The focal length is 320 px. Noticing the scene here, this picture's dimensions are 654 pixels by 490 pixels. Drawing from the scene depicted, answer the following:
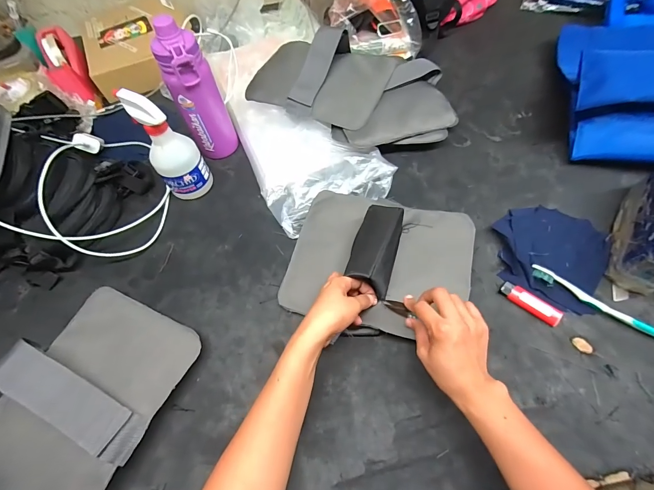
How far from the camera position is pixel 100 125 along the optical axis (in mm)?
705

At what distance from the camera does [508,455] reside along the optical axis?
30.8cm

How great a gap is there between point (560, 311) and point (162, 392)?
1.752 ft

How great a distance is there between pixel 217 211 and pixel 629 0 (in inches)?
40.53

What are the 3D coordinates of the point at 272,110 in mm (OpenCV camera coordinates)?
(-110, -271, 642)

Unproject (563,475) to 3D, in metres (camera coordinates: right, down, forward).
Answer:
(0.213, 0.208, 0.290)

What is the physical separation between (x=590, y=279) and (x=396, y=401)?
330 millimetres

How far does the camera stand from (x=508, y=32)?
759 millimetres

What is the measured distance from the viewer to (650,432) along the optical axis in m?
0.377

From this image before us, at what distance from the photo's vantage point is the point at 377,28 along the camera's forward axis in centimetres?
71.0

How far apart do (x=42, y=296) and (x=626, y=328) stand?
87.3cm

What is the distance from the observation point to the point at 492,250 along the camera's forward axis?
0.505 metres

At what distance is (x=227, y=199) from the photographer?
0.598 meters

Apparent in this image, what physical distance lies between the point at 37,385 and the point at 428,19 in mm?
982

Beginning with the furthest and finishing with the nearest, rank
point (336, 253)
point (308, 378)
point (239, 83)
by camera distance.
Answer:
point (239, 83) > point (336, 253) > point (308, 378)

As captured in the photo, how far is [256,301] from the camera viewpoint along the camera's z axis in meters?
0.493

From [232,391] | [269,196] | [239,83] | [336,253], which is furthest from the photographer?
[239,83]

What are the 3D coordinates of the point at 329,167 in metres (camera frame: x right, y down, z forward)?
(0.004, -0.141, 0.584)

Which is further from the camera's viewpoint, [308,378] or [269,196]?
[269,196]

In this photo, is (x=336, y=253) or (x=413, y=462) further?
(x=336, y=253)

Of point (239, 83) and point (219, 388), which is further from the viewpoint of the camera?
point (239, 83)

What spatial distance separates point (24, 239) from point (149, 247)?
17.6cm

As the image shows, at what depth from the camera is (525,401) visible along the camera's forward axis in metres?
0.401
